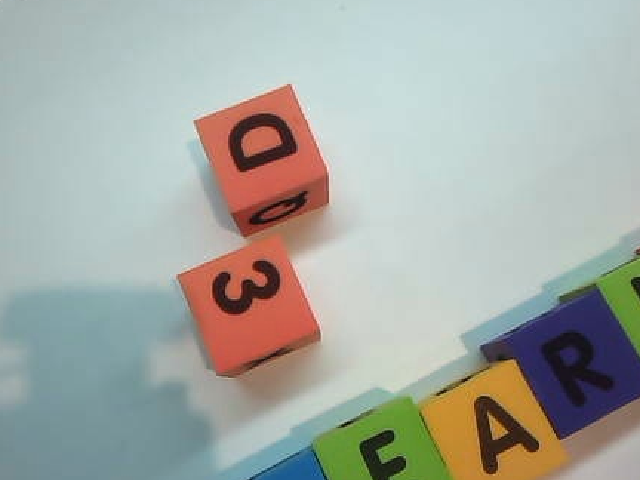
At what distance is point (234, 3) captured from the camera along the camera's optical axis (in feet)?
1.297

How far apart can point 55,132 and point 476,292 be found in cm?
24.7

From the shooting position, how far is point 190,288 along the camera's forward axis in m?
0.308

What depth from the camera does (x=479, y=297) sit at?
1.167 feet

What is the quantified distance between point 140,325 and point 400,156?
0.551 ft

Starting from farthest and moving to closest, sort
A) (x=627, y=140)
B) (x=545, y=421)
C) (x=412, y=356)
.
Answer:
(x=627, y=140)
(x=412, y=356)
(x=545, y=421)

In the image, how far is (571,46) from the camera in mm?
386

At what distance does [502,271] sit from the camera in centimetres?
35.8

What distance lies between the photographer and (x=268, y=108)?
0.326 meters

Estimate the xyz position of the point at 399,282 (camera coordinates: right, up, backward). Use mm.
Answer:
(43, -23, -358)

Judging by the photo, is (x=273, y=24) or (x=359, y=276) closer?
(x=359, y=276)

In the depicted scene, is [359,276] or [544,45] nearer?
[359,276]

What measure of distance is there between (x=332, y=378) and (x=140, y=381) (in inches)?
3.93

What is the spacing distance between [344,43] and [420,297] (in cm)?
15.1

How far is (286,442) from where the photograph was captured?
1.119ft

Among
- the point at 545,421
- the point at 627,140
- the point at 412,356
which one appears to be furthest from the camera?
the point at 627,140

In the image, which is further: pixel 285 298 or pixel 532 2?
pixel 532 2

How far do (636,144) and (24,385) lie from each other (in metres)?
0.352

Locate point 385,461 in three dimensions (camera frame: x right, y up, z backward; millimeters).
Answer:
(29, -97, -289)

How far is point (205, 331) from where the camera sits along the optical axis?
30.3 cm

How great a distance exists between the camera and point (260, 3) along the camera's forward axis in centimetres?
39.5

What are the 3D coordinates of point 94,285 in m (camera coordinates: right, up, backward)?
(-0.120, -0.024, -0.361)

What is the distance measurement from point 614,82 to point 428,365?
7.55 inches
